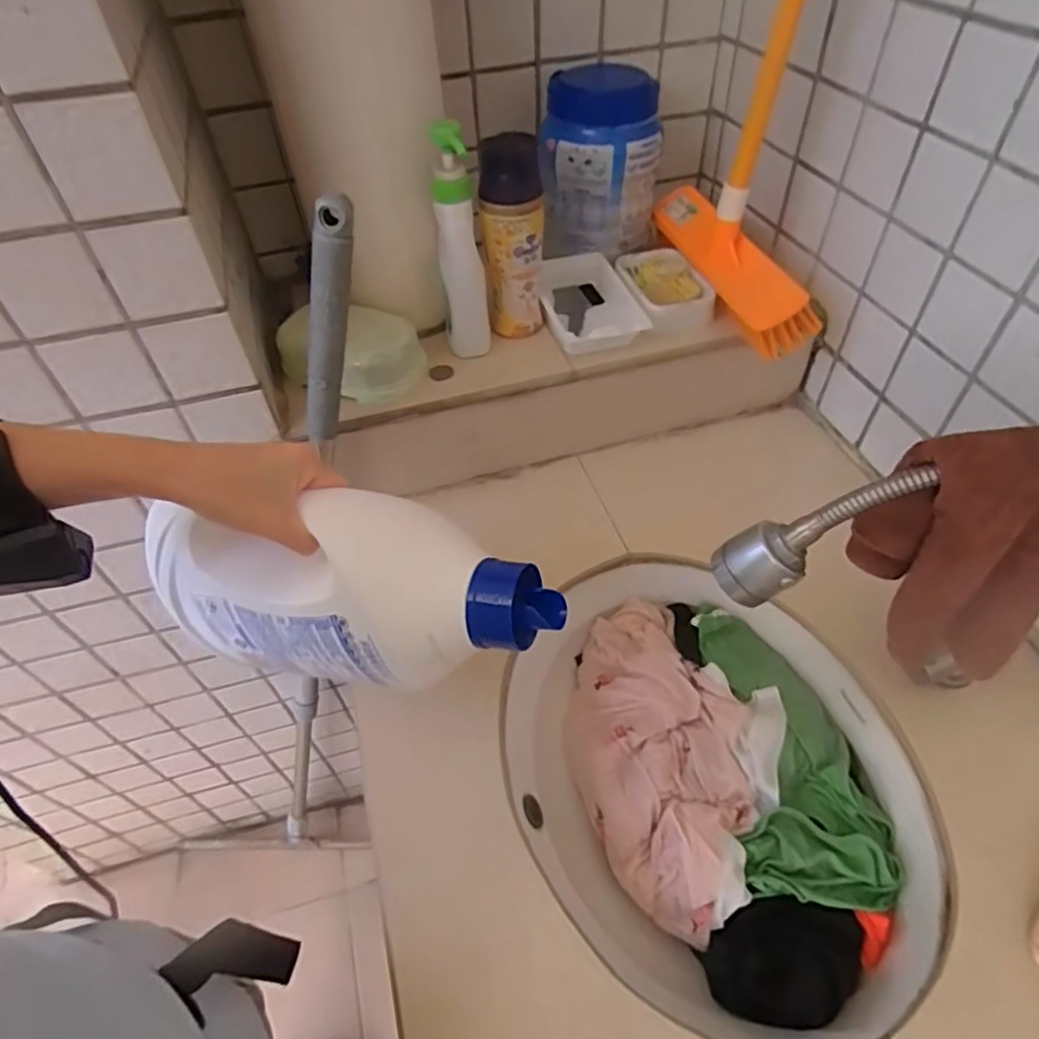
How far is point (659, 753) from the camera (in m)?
0.566
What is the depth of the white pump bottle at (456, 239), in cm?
62.4
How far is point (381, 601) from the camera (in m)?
0.401
